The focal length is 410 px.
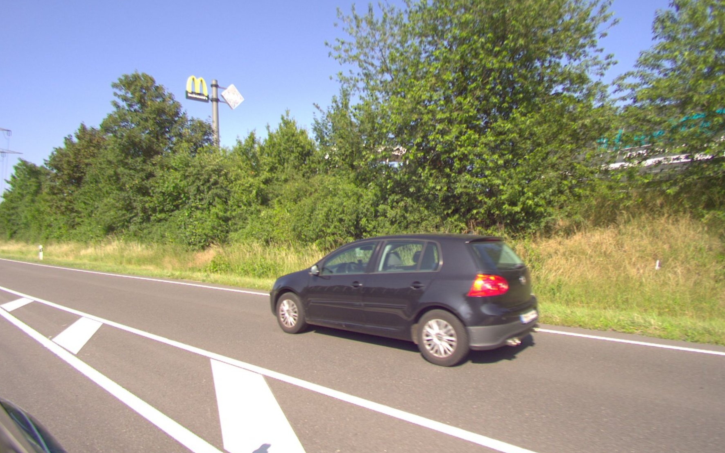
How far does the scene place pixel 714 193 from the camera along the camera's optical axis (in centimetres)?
1070

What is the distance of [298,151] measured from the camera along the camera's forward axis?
20.1 m

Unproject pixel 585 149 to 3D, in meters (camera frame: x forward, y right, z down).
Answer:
(11.53, 6.28, -2.11)

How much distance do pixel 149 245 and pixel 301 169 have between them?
434 inches

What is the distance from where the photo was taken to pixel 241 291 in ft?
36.1

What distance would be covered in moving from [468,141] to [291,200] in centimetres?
936

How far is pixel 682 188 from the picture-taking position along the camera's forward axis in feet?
36.1

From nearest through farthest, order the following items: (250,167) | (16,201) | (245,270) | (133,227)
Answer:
(245,270)
(250,167)
(133,227)
(16,201)

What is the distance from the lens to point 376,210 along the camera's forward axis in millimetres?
14265

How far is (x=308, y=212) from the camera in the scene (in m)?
19.0

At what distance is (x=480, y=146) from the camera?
39.9 feet

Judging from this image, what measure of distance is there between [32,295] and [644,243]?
15.6 m

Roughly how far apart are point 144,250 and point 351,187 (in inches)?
634

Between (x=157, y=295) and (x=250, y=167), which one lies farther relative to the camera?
(x=250, y=167)

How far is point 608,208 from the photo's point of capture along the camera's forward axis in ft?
37.5

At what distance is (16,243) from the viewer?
168 feet

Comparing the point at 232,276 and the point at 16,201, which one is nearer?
the point at 232,276

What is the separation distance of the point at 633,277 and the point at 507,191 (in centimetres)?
902

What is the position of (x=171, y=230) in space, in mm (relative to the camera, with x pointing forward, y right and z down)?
(23006, -10816, 227)

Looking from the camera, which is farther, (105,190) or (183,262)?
(105,190)

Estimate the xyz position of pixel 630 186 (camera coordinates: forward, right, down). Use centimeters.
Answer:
(1033, 675, -98)

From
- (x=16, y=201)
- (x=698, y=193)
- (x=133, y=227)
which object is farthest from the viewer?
(x=16, y=201)

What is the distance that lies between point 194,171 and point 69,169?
20.7 m
